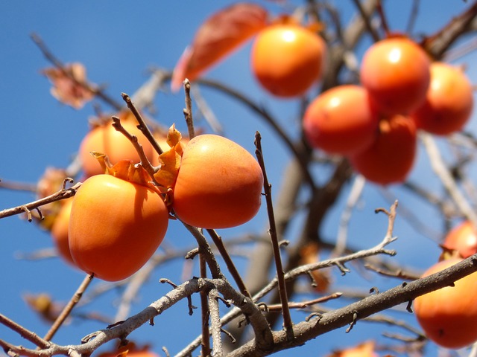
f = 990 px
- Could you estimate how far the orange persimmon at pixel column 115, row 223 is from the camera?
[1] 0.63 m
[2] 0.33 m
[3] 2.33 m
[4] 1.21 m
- [1] 0.63 m
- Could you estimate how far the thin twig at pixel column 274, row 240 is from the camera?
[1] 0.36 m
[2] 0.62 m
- [2] 0.62 m
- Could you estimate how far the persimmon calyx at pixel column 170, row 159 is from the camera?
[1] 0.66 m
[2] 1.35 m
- [1] 0.66 m
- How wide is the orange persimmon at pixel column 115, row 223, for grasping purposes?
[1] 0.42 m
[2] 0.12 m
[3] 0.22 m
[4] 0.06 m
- [4] 0.06 m
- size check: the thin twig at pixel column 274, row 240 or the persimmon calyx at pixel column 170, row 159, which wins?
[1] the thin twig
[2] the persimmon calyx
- [1] the thin twig
